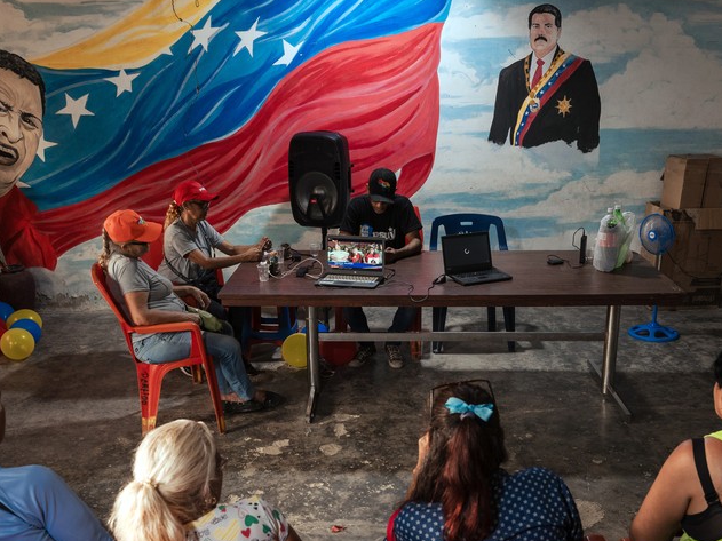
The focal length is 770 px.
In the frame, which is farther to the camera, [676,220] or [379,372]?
[676,220]

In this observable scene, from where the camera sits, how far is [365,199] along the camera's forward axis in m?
4.91

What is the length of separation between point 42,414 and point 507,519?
10.8ft

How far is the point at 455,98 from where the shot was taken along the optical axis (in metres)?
6.06

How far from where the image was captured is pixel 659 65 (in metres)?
5.95

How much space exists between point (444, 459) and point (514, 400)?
2533 millimetres

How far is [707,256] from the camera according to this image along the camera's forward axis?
5.92 meters

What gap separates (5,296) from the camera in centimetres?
607

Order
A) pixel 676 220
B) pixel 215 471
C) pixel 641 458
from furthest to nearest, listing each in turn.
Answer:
pixel 676 220
pixel 641 458
pixel 215 471

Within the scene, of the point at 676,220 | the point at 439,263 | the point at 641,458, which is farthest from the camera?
the point at 676,220

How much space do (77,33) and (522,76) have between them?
3.42 metres

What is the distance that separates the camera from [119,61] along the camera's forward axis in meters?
6.08

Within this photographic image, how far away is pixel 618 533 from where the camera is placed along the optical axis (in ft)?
9.89

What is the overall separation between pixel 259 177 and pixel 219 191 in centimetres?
34

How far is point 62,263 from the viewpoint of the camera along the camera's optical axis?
6406 millimetres

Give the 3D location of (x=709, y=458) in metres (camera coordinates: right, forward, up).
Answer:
(0.87, 1.86, -0.47)

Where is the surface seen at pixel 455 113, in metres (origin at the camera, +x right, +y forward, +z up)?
(0.75, 6.08, 1.23)

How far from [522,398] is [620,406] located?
543 mm

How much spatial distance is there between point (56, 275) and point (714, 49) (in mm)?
5532

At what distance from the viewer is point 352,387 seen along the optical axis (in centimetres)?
458

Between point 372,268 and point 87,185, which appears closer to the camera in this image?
point 372,268

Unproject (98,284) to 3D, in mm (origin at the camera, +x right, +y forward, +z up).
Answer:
(-1326, 3962, -73)

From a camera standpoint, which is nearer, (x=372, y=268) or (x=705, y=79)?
(x=372, y=268)
